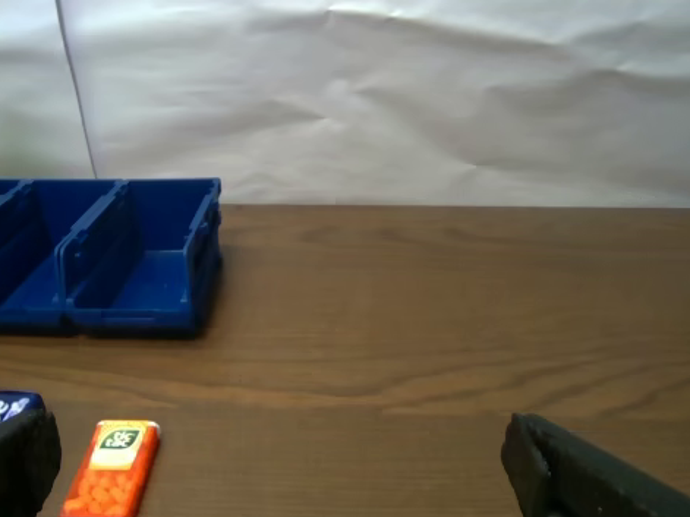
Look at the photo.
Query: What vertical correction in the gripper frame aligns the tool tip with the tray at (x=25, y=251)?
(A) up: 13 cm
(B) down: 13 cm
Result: B
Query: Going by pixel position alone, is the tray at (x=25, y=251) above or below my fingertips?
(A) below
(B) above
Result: B
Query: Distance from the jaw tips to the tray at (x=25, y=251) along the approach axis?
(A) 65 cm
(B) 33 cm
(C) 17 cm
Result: B
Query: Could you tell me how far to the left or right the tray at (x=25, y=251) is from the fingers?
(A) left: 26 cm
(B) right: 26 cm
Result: A
